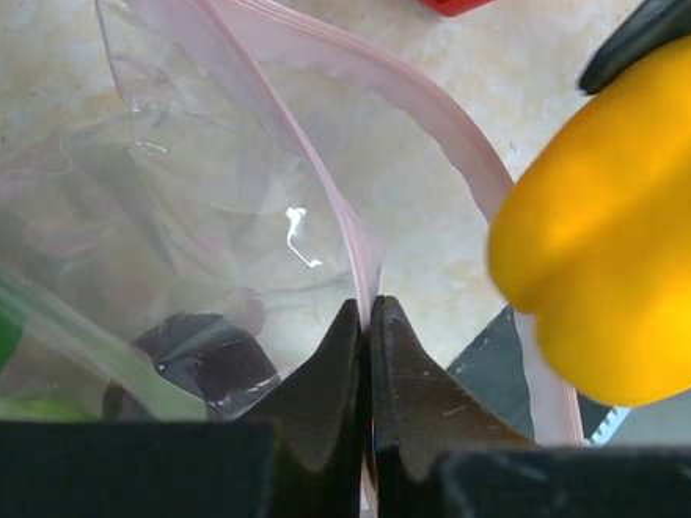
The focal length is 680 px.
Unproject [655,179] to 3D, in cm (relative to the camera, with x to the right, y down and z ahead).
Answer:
(6.3, -1.6, 13.4)

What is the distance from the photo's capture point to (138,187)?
1.231 feet

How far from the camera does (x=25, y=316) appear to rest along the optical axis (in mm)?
332

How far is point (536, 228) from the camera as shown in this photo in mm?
146

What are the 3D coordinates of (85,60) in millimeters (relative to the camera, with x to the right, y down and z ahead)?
(-142, -109, 371)

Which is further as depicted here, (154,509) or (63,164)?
(63,164)

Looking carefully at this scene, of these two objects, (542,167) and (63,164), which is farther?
(63,164)

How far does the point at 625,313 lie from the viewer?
0.132 metres

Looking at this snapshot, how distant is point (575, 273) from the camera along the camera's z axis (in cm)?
14.0

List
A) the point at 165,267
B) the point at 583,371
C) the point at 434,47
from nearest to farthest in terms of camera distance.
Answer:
1. the point at 583,371
2. the point at 165,267
3. the point at 434,47

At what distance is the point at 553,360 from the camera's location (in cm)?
14.5

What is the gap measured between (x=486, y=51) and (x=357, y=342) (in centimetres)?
42.9

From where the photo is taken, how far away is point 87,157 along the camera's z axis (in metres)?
0.365

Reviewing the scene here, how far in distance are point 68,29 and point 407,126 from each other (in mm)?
217

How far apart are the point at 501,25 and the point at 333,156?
0.184 m

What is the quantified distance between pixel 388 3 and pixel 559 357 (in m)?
0.374

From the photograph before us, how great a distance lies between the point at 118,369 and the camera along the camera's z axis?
34.3cm

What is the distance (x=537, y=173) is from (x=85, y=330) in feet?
0.880

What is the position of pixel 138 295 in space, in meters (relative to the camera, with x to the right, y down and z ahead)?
(-0.110, 0.019, 0.370)

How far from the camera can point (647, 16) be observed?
0.142 meters

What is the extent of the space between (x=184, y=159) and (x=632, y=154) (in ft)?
0.959

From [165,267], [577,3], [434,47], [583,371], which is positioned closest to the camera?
[583,371]

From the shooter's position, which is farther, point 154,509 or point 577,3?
point 577,3
